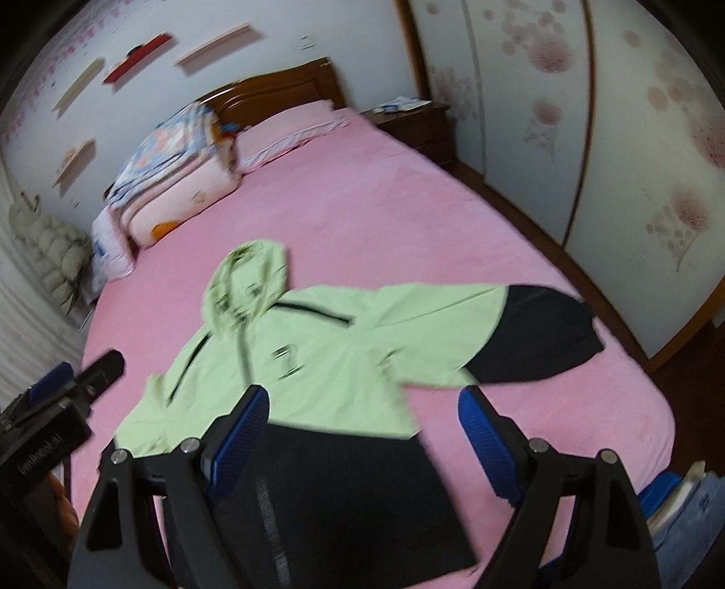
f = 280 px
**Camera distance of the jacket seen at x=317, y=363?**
48.4 centimetres, roughly.

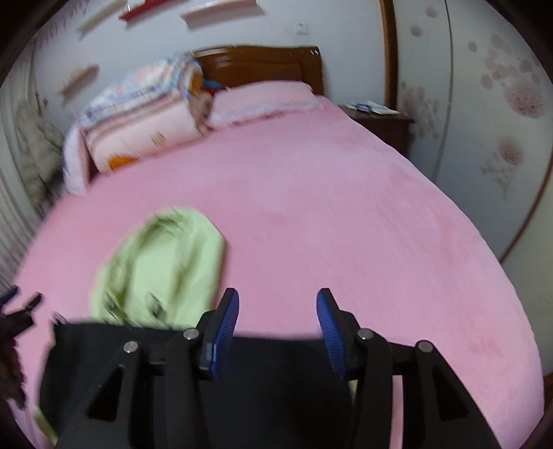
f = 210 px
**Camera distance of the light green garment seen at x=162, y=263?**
31.1 centimetres, roughly.

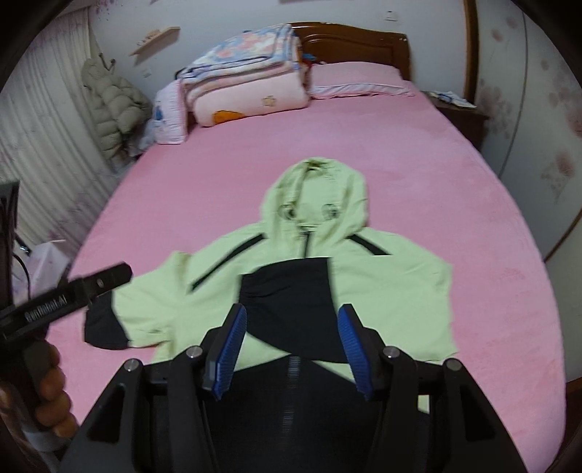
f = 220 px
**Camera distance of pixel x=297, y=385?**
30.8 centimetres, roughly.

